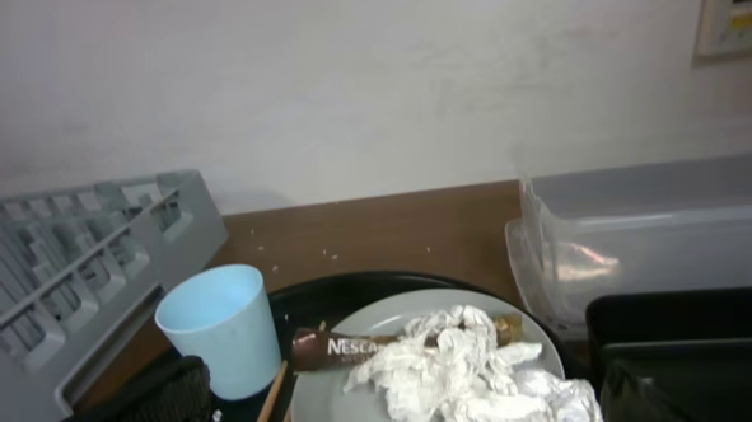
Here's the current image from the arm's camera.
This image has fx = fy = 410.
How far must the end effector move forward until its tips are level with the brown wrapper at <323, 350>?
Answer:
6.4 inches or so.
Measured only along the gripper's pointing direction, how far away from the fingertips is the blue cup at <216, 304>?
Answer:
8.4 inches from the fingertips.
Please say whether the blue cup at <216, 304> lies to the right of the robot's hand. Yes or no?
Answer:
no
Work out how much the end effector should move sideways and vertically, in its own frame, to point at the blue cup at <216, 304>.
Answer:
Shift 6.2 inches left and 5.1 inches down.
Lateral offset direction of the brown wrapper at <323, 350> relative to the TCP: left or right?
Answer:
My answer: left.
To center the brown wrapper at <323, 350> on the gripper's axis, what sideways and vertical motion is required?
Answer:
You'd move 2.3 inches left and 5.2 inches down.
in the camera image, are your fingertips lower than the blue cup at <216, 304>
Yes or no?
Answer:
Yes.
